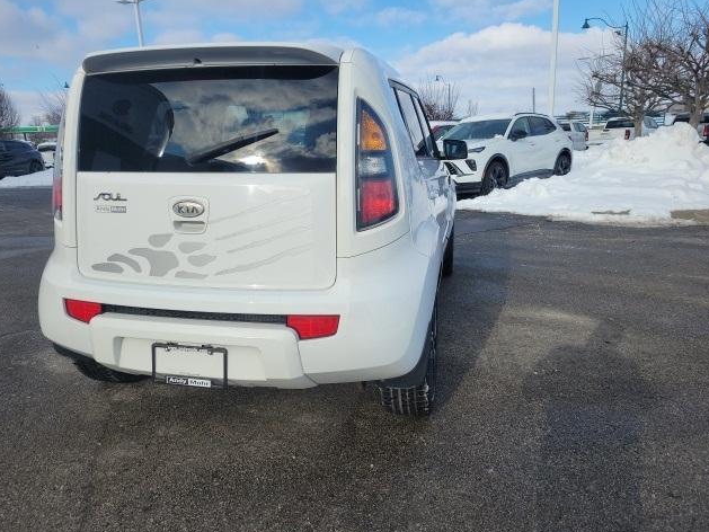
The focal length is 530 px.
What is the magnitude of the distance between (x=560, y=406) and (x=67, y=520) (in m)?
2.36

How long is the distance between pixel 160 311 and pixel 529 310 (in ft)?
10.4

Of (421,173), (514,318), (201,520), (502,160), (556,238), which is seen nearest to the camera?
(201,520)

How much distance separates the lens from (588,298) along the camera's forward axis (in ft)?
15.6

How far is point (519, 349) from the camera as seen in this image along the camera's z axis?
3619 mm

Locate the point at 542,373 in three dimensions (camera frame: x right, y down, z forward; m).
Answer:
(1.15, 0.66, 3.25)

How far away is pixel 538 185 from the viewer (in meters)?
10.8

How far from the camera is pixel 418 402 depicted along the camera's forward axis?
2.59 m

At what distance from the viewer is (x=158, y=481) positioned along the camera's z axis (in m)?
2.29

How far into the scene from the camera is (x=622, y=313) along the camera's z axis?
430 cm

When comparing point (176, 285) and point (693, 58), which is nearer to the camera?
point (176, 285)

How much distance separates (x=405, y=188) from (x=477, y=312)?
236cm

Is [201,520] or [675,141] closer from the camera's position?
[201,520]

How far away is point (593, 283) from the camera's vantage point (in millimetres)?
5220

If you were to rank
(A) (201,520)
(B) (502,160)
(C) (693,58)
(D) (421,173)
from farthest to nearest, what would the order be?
(C) (693,58) > (B) (502,160) > (D) (421,173) > (A) (201,520)

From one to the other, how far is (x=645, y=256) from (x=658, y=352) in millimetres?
3156

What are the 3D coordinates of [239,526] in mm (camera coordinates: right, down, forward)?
(-436, 991, 2014)

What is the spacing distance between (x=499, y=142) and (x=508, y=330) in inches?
309

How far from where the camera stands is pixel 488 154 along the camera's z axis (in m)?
10.8

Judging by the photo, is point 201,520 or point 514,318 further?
point 514,318

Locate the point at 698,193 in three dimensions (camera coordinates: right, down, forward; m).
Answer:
(6.57, -1.39, 10.13)

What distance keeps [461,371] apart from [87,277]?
7.09ft

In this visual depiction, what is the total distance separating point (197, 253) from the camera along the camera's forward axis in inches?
85.8
